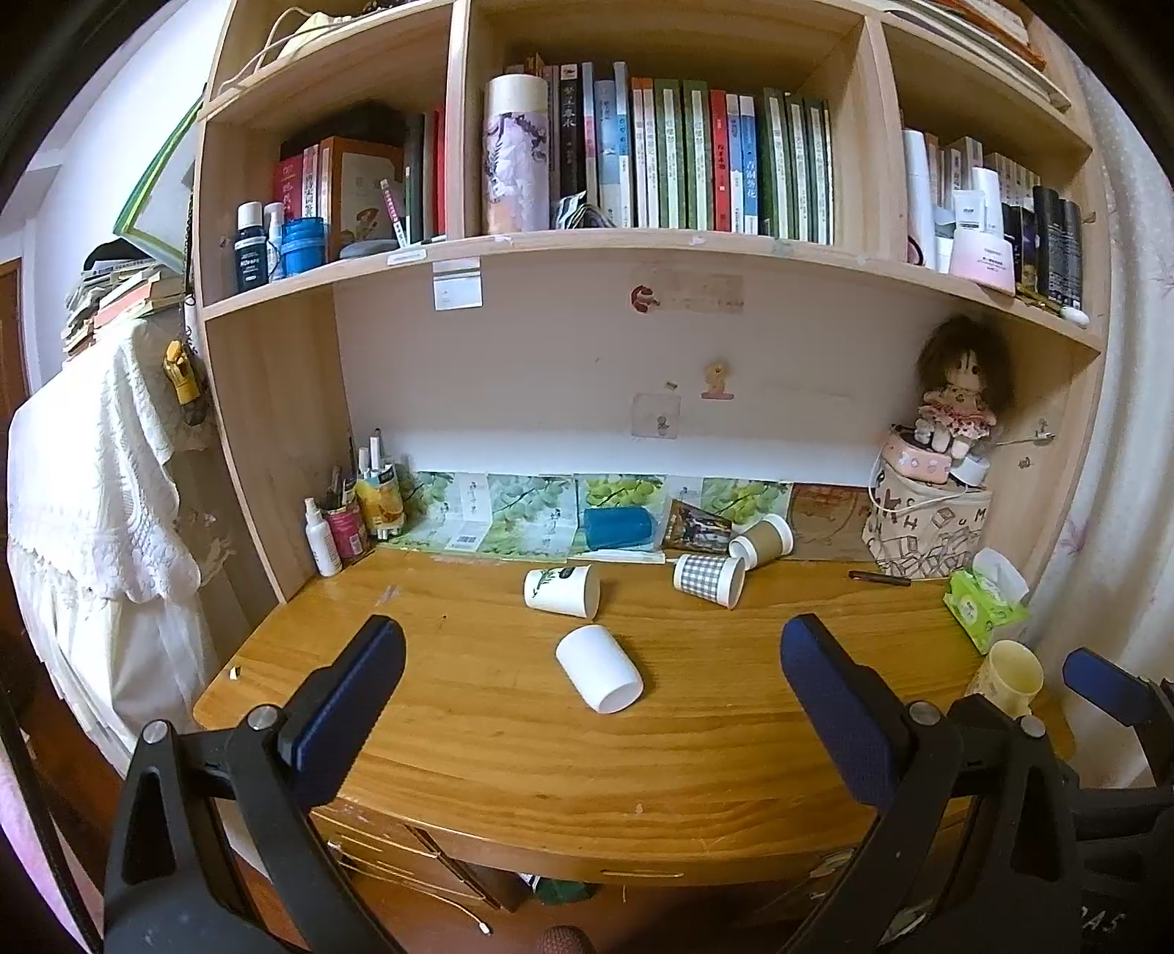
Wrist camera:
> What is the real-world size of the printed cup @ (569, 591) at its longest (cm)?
9.7 cm
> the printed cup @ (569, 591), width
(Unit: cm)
5.7 cm
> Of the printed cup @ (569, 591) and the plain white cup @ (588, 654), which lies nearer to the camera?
the plain white cup
